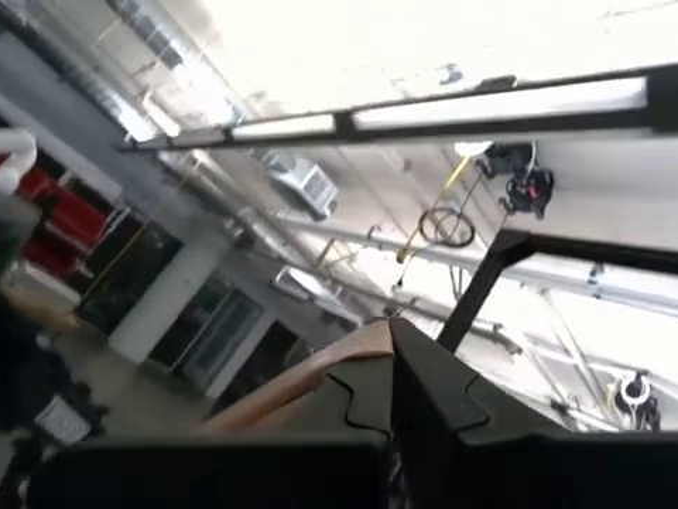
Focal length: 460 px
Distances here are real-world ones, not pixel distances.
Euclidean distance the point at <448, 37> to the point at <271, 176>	7.3 feet
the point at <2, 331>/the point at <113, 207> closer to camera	the point at <2, 331>
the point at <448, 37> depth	7.4 feet
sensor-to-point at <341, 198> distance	14.6 feet
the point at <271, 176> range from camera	13.5 feet
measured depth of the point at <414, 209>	12.3 feet
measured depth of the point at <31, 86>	14.0 feet
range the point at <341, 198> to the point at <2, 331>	14.0 feet
